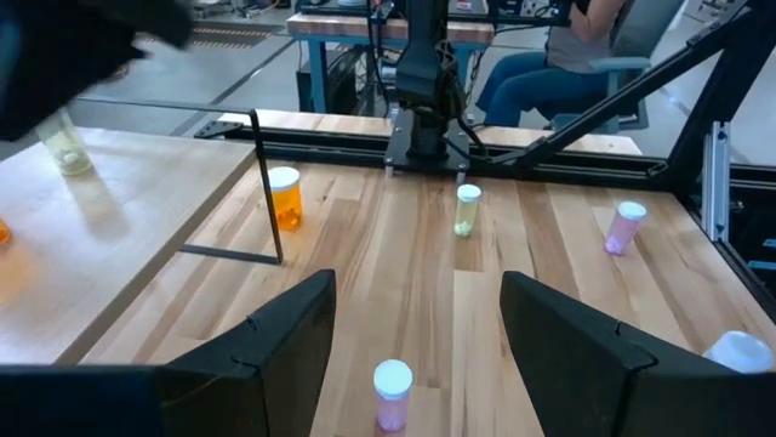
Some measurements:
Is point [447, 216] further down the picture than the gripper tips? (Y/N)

N

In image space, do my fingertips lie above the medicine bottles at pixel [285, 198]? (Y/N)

N

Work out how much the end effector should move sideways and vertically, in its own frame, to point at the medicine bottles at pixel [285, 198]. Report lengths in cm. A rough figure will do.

Left: 13 cm / down: 8 cm

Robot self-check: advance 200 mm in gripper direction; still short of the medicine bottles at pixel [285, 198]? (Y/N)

Y

